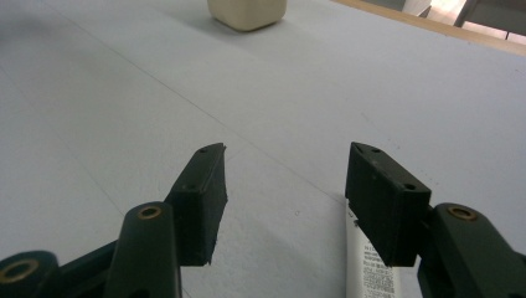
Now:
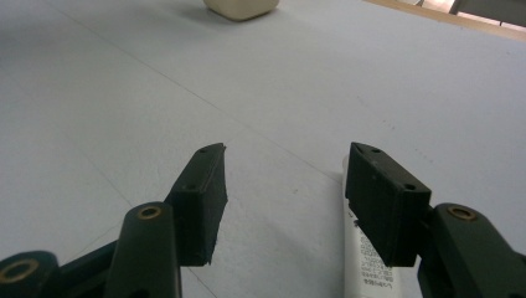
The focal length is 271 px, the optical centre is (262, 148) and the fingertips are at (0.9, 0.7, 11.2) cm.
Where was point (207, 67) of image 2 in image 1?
[211, 79]
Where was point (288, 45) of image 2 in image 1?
[293, 57]
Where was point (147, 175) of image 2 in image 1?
[146, 191]
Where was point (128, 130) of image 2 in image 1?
[129, 144]
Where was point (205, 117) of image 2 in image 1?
[207, 131]
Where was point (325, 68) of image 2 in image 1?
[330, 83]
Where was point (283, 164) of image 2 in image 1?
[285, 183]
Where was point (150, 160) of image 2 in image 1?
[150, 176]
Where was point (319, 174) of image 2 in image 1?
[322, 195]
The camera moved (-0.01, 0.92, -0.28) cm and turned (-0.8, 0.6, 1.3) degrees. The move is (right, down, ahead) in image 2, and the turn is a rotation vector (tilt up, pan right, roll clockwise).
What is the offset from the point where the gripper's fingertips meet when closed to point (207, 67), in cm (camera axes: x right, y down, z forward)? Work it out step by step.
Same point in image 1: (211, 79)
Lens distortion: small
Corrected for the turn = (211, 79) rotated by (0.8, -0.6, -1.3) degrees = (206, 76)
Parallax in y = 76 − 67 = 9 px, too small to triangulate
Estimated depth ≈ 25.1 cm
Right of the camera = (x − centre x) × depth ÷ focal length = (207 − 262) × 25.1 ÷ 271 = -5.1 cm
Down from the camera = (y − centre y) × depth ÷ focal length = (67 − 148) × 25.1 ÷ 271 = -7.5 cm
Offset = (right, down, depth) − fingertips = (-5.1, -7.5, 25.1) − (0.9, 0.7, 11.2) = (-6.0, -8.2, 13.9) cm
Would the fingertips close on that exact spot? no
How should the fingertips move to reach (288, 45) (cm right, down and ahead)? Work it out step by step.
Same point in image 1: (293, 57)
Lens distortion: small
Corrected for the turn = (293, 57) rotated by (0.8, -0.6, -1.3) degrees = (288, 52)
Parallax in y = 52 − 45 = 7 px, too small to triangulate
Estimated depth ≈ 28.2 cm
Right of the camera = (x − centre x) × depth ÷ focal length = (288 − 262) × 28.2 ÷ 271 = 2.7 cm
Down from the camera = (y − centre y) × depth ÷ focal length = (45 − 148) × 28.2 ÷ 271 = -10.7 cm
Offset = (right, down, depth) − fingertips = (2.7, -10.7, 28.2) − (0.9, 0.7, 11.2) = (1.8, -11.4, 17.0) cm
Would the fingertips close on that exact spot? no
